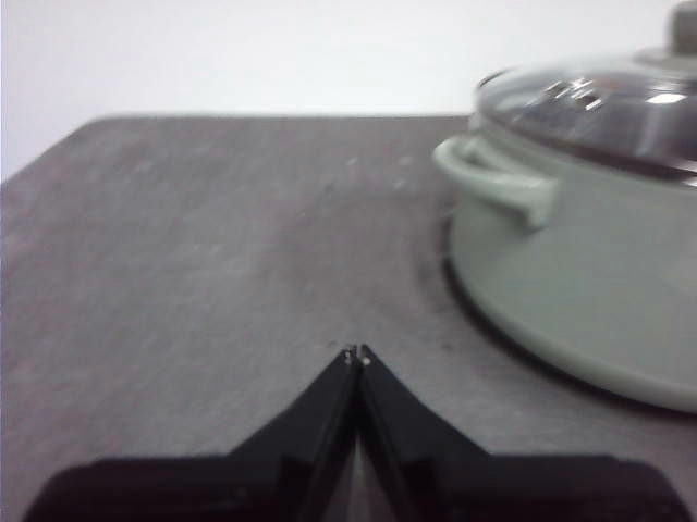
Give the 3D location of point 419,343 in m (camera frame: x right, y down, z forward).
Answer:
(0.040, 0.052, 0.317)

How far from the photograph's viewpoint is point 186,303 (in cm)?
34.7

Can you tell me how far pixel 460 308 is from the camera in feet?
1.145

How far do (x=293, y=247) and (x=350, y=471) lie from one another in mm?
306

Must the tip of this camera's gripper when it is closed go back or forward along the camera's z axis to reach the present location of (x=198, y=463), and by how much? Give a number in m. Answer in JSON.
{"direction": "back", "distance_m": 0.076}

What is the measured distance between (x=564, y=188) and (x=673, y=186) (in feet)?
0.141

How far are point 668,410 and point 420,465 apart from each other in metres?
0.269

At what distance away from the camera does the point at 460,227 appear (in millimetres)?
330

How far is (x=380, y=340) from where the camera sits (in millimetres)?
318

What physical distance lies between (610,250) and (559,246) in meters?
0.023

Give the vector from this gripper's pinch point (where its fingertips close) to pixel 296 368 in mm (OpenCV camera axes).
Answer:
(-36, 37, 163)

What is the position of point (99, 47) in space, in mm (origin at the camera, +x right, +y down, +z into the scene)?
(-363, -303, 701)

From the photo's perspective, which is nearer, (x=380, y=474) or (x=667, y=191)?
(x=380, y=474)

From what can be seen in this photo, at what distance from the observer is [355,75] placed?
0.747 meters

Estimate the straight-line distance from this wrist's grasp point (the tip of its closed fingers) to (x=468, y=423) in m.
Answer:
0.155

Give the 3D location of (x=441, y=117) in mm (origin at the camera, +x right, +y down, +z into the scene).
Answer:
(129, -219, 754)

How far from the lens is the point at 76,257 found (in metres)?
0.397

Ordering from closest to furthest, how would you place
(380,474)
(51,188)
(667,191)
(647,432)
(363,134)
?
(380,474), (667,191), (647,432), (51,188), (363,134)

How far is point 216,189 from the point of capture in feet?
1.692

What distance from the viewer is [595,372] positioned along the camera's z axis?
0.844ft

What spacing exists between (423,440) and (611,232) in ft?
0.588

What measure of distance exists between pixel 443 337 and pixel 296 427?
0.800ft

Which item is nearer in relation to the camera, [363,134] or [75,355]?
[75,355]

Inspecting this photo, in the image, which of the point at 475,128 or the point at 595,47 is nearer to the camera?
the point at 475,128

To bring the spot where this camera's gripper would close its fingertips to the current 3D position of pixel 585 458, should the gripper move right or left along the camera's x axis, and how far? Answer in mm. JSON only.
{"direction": "right", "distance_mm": 27}

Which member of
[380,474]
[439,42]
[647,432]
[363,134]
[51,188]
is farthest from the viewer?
[439,42]

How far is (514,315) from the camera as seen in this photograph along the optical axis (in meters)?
0.279
